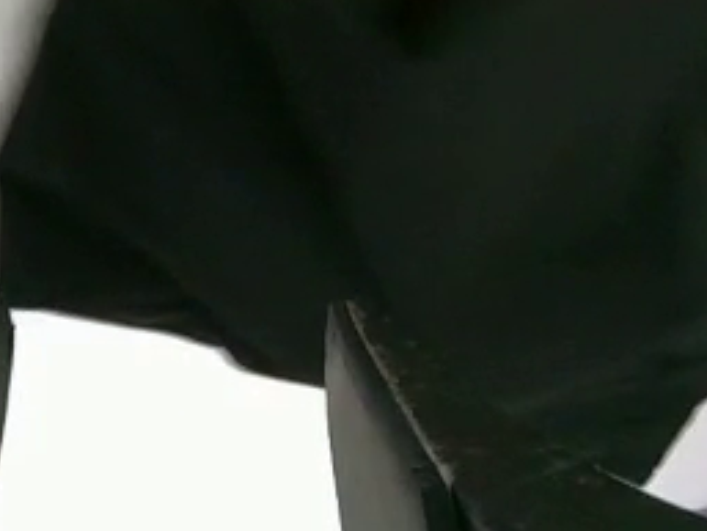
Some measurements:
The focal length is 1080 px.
Input: which is nearer, the spot at pixel (367,427) or the spot at pixel (430,460)
Reply in plain English.
Output: The nearer one is the spot at pixel (430,460).
Input: Estimate how far from the lens the spot at pixel (144,458) is. Answer in cm. Reply in plain English.
Output: It's roughly 35.5 centimeters from the lens.
Input: Q: distance between the spot at pixel (430,460) and the spot at pixel (12,1)? Answer in cm. Reply in plain English.
Output: Estimated: 18.4 centimeters.
Input: Straight-line distance, the spot at pixel (144,458) to the spot at pixel (381,130)? Answer in cm. Reply in plain English.
Output: ~16.1 centimeters
